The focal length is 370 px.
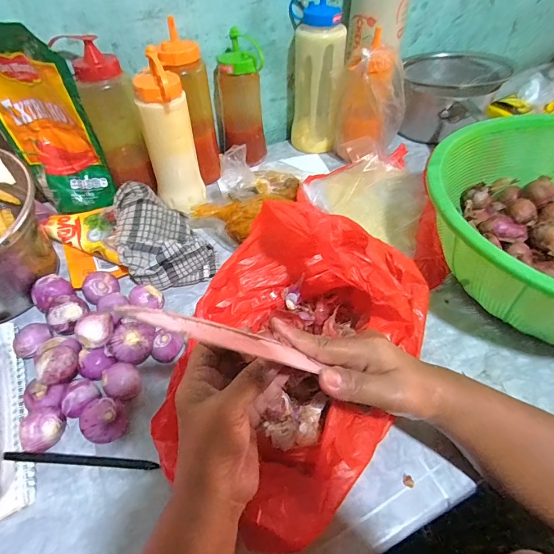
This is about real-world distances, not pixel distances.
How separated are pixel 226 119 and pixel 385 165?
0.28 meters

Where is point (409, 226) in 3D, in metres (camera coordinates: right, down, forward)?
(0.186, -0.071, 0.514)

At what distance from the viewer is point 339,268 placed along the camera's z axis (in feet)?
1.08

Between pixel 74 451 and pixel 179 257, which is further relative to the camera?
pixel 179 257

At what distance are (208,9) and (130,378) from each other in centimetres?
52.7

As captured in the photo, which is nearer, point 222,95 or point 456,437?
point 456,437

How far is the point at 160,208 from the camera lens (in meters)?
0.50

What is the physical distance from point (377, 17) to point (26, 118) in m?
0.55

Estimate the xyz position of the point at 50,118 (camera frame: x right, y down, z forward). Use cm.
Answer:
(-31.7, -22.2, 51.3)

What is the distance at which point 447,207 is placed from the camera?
386 millimetres

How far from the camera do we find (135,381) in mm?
375

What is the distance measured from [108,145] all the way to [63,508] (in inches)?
19.09

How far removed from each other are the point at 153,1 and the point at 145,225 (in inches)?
12.33

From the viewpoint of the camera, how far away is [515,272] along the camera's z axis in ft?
1.06

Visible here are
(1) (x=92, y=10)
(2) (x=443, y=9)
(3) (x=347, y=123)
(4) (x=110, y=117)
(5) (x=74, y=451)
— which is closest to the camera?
(5) (x=74, y=451)

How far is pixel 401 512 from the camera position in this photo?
0.32 metres

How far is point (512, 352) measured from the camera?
0.42m

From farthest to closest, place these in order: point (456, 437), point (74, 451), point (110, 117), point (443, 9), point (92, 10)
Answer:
point (443, 9)
point (110, 117)
point (92, 10)
point (74, 451)
point (456, 437)

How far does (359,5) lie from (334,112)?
158 mm

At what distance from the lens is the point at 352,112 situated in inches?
24.06

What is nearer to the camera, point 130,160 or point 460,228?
point 460,228

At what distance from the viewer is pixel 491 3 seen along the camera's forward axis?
0.75 meters

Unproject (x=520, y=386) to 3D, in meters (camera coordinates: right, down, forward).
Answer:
(0.262, 0.118, 0.394)
